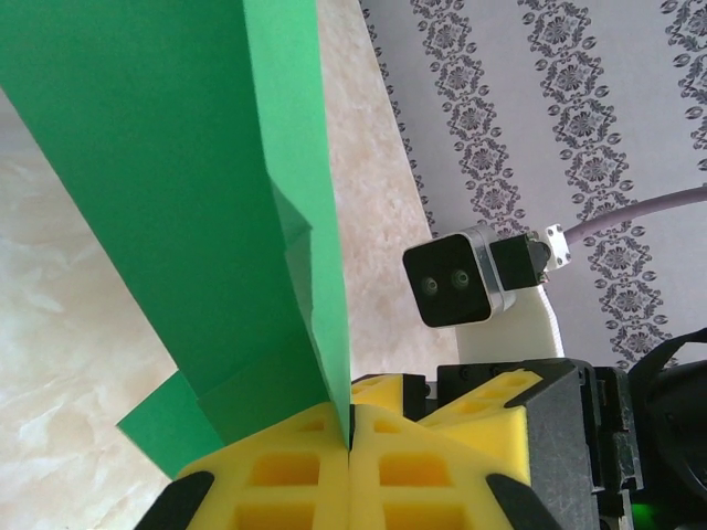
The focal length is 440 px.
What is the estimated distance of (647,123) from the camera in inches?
20.07

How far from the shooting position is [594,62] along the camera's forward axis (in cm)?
52.3

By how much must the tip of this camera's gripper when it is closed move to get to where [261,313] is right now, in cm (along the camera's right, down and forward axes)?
(-2.4, -2.2, 2.6)

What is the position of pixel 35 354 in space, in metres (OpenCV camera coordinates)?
(-0.160, 0.045, 0.222)

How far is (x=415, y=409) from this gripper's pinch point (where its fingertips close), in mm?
109

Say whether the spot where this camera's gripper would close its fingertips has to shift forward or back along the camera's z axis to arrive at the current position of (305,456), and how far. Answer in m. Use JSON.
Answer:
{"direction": "back", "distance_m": 0.023}

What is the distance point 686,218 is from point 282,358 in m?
0.582

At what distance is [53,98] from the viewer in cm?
9.4

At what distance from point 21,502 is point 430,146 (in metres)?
0.616

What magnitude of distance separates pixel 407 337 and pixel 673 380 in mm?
326

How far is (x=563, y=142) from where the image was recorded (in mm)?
564

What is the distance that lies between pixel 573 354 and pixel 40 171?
657 millimetres

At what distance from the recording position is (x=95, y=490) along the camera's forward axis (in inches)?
9.10

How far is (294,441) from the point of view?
0.074 metres

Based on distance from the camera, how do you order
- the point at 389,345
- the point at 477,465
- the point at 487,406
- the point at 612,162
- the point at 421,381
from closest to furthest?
the point at 477,465 < the point at 487,406 < the point at 421,381 < the point at 389,345 < the point at 612,162

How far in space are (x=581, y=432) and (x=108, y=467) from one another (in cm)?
23.7

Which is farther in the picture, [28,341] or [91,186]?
[28,341]

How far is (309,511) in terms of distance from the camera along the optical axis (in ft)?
0.187

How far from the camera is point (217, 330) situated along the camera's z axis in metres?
0.118

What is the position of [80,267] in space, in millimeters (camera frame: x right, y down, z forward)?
(-152, -1, 247)

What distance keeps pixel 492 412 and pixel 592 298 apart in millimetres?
559

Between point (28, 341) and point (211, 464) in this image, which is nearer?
point (211, 464)

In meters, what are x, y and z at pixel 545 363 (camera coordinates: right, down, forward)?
(0.072, 0.034, 0.156)

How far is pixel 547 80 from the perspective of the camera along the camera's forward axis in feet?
1.826

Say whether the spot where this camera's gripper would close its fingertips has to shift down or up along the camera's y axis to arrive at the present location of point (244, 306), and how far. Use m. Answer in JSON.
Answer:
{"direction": "up", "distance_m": 0.024}

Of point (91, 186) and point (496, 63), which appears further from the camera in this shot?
point (496, 63)

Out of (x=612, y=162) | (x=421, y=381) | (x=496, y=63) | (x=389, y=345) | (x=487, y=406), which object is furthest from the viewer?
(x=496, y=63)
